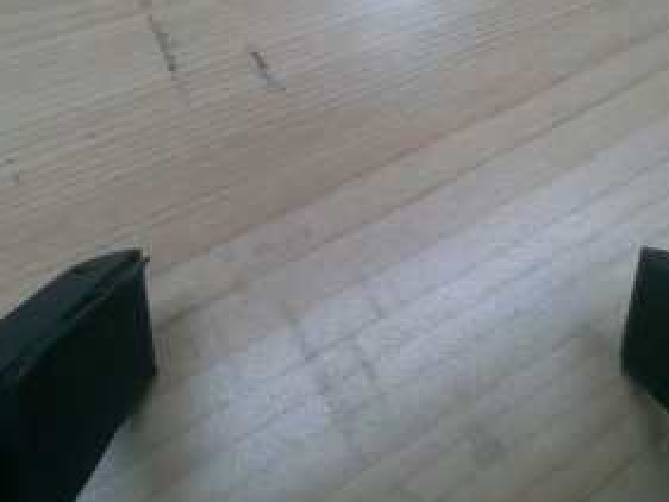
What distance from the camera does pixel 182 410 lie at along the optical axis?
9.4cm

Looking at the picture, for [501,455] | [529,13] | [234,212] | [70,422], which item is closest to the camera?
[70,422]

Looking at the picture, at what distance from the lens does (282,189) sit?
0.114 meters

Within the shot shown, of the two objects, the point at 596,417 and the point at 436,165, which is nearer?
the point at 596,417

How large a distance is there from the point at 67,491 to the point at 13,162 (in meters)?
0.083

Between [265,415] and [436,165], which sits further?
[436,165]

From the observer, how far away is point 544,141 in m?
0.120

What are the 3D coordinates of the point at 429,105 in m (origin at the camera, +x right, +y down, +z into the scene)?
(0.023, -0.035, 0.125)

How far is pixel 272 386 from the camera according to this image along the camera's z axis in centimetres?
9.6

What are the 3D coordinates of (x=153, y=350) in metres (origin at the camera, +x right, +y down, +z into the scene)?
(-0.034, 0.019, 0.096)

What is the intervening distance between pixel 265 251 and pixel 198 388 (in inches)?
1.19

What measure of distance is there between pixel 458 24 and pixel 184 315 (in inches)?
4.05

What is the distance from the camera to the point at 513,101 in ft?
0.412

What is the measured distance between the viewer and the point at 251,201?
0.113m

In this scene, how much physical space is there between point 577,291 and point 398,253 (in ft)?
0.120

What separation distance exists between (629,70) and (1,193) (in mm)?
155

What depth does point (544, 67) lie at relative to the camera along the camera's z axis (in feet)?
0.428

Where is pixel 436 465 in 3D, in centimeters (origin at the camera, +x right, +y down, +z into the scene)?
(1.8, 3.7, 9.0)

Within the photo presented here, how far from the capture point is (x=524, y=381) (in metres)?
0.096

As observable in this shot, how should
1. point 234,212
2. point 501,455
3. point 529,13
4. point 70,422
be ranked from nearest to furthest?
point 70,422 → point 501,455 → point 234,212 → point 529,13

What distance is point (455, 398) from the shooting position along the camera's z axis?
0.312 feet

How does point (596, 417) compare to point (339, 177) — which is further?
point (339, 177)

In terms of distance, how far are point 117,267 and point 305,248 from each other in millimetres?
40
